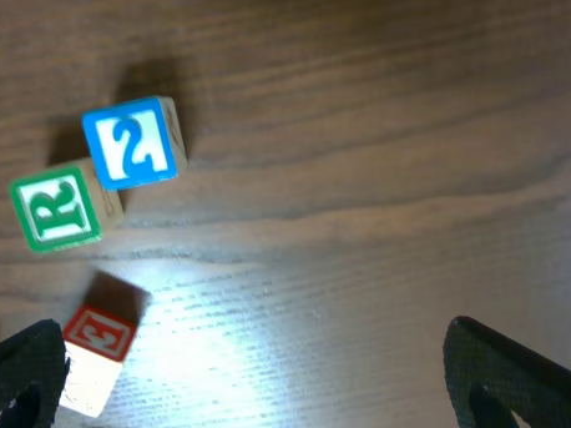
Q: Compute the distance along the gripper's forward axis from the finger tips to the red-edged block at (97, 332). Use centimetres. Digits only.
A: 6.7
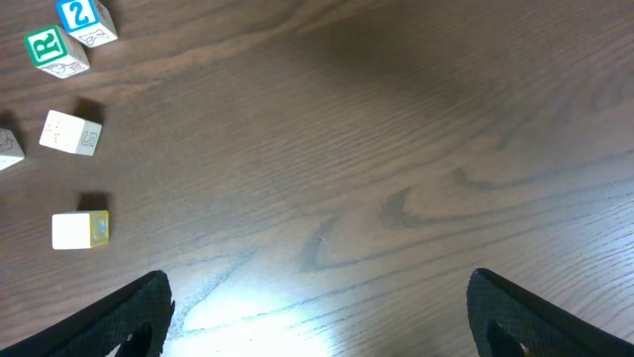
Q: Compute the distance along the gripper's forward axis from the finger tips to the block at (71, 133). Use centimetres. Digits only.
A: 19.0
